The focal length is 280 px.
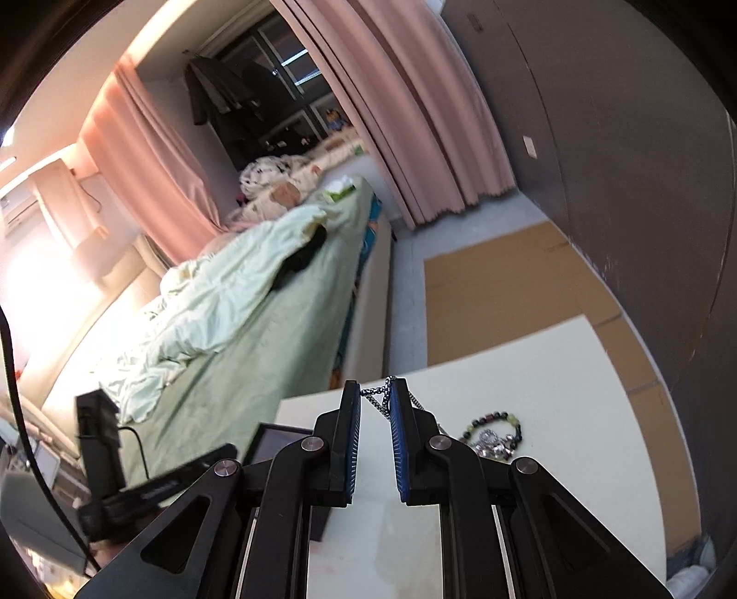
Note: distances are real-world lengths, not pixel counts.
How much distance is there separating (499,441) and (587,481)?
0.316 ft

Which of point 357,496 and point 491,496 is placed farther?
point 357,496

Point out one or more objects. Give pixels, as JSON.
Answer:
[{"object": "silver chain necklace", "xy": [376, 396]}]

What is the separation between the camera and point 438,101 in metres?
1.097

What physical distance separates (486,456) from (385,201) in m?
1.562

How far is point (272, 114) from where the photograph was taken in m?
2.000

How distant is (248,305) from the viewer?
74.9 centimetres

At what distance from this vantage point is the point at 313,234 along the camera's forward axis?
2.752 ft

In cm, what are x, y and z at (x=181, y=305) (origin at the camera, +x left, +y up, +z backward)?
(87.7, 5.7, -109.0)

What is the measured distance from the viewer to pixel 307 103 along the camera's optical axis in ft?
6.425

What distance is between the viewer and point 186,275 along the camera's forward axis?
4.319ft

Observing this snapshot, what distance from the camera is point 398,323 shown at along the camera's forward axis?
1140 millimetres

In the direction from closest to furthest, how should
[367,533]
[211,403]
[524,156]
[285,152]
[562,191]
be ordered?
[367,533]
[211,403]
[562,191]
[524,156]
[285,152]

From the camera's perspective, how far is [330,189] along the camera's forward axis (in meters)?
1.222

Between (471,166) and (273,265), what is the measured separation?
120.5 centimetres

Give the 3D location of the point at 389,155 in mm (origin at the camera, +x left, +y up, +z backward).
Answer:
(-90, 857, -1332)

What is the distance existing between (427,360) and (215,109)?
217.6 centimetres

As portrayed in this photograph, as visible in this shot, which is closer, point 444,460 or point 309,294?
point 444,460
